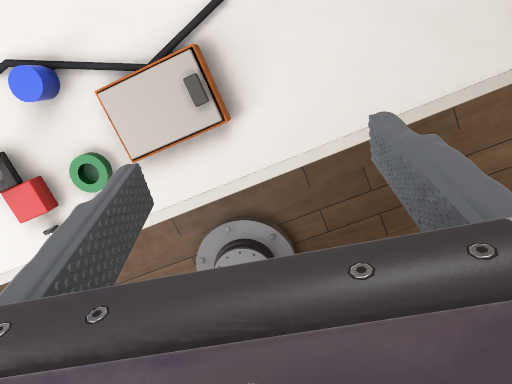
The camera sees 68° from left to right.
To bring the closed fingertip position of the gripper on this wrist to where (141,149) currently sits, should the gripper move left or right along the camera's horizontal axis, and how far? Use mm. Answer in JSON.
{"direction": "left", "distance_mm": 146}

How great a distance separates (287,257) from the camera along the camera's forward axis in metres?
0.076

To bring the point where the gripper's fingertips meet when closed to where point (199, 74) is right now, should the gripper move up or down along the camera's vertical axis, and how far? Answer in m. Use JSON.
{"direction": "up", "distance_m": 0.125}

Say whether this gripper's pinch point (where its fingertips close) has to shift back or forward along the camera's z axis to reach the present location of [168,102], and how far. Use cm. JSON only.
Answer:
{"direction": "forward", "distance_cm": 27.9}

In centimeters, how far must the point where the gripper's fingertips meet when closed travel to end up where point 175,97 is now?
31.0

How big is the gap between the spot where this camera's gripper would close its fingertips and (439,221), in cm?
9.6

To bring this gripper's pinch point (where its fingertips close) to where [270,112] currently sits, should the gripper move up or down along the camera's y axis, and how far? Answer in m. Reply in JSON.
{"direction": "up", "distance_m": 0.089}

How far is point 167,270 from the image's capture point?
1431 mm

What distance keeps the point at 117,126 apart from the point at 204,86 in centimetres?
12.3

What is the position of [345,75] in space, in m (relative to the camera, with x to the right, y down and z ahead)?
(0.111, -0.145, 0.473)

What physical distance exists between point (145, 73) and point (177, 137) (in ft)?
0.275

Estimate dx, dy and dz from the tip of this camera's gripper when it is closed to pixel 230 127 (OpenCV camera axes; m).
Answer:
(-0.033, -0.071, 0.318)

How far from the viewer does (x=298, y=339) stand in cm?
5.7

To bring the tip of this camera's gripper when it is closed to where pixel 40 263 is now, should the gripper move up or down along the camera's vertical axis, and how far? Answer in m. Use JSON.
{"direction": "down", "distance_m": 0.037}

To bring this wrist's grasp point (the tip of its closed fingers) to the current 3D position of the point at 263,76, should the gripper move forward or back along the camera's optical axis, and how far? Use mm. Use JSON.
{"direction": "forward", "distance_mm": 295}

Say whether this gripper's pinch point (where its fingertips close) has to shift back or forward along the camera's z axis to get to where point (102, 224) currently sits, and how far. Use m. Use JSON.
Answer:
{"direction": "back", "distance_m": 0.046}

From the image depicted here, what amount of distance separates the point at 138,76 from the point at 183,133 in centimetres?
8.5

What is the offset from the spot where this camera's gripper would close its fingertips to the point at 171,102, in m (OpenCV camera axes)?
(-0.103, -0.095, 0.278)

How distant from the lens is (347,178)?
1272 mm

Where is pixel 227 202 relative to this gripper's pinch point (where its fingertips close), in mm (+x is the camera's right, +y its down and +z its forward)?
(-99, 51, 1143)
